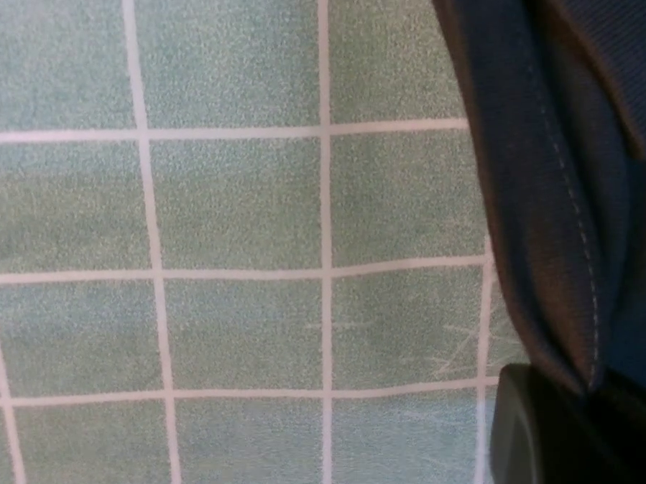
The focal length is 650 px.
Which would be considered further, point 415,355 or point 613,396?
point 415,355

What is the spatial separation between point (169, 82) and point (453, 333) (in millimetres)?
109

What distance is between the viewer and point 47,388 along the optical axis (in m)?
0.191

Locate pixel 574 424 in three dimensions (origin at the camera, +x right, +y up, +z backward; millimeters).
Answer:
(37, -27, -97)

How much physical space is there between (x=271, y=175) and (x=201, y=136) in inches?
0.84

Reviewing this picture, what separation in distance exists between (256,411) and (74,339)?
59 mm

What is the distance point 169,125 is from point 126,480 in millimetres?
114

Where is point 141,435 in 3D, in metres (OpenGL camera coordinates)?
(-0.056, -0.060, -0.199)

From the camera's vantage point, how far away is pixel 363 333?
0.194 meters

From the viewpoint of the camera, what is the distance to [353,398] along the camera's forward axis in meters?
0.201

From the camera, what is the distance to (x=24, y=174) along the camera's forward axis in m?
0.171

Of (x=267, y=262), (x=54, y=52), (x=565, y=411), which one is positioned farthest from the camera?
(x=267, y=262)

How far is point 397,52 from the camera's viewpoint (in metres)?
0.169

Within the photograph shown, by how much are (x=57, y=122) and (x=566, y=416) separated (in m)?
0.138

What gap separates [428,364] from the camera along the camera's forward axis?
20.0 centimetres

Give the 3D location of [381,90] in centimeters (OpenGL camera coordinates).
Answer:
(1.5, 4.0, -17.2)

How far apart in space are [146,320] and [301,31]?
92 mm

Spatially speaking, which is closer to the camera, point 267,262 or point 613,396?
point 613,396

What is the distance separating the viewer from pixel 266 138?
173mm

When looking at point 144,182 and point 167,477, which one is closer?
point 144,182

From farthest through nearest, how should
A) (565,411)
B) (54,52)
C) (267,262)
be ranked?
(267,262) > (54,52) > (565,411)

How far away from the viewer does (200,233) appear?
180mm

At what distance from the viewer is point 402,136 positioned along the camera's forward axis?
176mm
